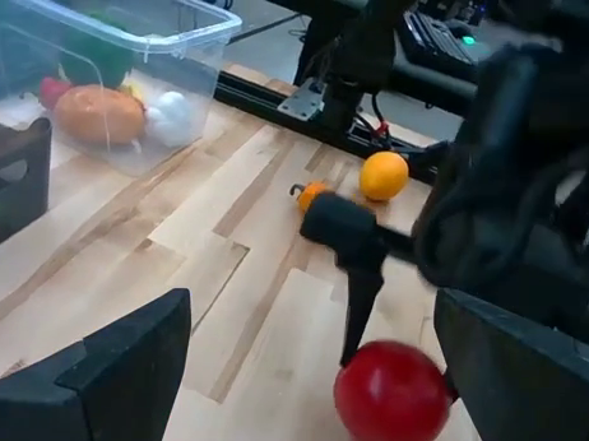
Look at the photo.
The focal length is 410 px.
Does the tomato located at [392, 394] lie within pixel columns 0 to width / 2? Return JSON.
=> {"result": "no"}
When handing tools across in bottom-to-top image order, which of the yellow-orange round fruit located at [383, 173] or the tomato located at [392, 394] passes over first? Return JSON.
=> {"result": "the tomato"}
To slide the tomato located at [392, 394] toward the centre of the photo, which side of it should I push, right or left? Return JSON.
=> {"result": "right"}
